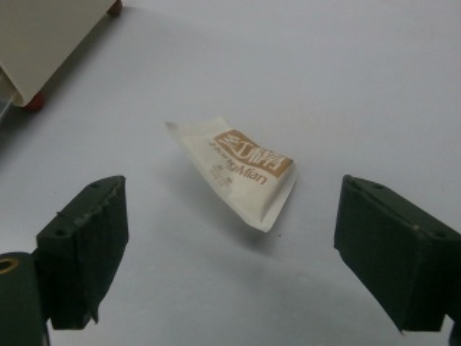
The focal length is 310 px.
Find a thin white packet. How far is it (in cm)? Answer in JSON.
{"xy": [248, 173], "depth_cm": 15.0}
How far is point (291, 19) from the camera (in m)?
0.247
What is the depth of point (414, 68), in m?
0.202
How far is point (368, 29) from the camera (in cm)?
23.1
